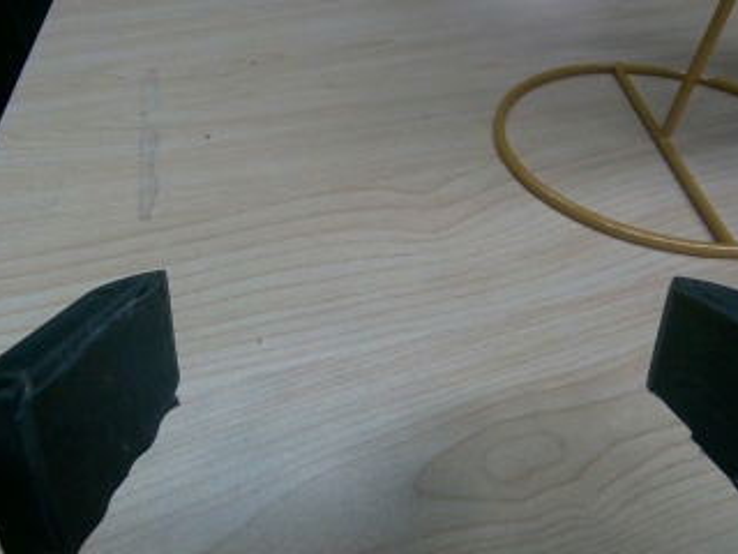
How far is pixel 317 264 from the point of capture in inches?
7.75

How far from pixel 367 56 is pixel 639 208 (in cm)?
19.9

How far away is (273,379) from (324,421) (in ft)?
0.07

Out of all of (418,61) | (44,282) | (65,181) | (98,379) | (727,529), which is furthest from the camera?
(418,61)

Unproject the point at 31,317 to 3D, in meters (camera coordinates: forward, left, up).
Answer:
(0.182, 0.124, -0.015)

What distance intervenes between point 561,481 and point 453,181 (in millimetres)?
138

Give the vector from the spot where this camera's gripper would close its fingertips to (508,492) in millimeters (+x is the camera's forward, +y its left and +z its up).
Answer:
(21, -28, -50)

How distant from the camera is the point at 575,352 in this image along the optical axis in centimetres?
16.4

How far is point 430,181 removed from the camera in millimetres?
231

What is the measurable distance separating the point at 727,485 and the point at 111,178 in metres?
0.27

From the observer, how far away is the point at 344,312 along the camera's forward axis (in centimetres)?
18.0

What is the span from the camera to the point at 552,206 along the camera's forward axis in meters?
0.21

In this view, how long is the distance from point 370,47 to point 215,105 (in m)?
0.11

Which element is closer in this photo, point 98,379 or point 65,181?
point 98,379

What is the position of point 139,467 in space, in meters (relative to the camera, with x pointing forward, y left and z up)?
(0.143, 0.066, -0.055)

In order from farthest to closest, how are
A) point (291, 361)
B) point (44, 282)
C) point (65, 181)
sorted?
point (65, 181)
point (44, 282)
point (291, 361)

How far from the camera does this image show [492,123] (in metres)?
0.26

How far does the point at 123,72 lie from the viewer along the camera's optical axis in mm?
323

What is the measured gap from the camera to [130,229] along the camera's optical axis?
21.5 cm

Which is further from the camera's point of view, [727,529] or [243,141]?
[243,141]

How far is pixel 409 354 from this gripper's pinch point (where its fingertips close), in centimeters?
5.6

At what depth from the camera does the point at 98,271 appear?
198 millimetres

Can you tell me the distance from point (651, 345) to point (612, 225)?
56 mm

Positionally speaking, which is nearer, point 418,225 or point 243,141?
point 418,225

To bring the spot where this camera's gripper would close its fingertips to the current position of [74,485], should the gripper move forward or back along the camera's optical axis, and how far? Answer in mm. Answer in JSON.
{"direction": "back", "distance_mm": 51}

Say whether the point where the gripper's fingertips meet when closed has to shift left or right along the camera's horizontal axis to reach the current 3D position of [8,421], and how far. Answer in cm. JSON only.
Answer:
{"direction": "left", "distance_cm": 4.9}

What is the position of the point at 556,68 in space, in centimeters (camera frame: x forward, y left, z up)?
(29.4, -11.1, 12.3)
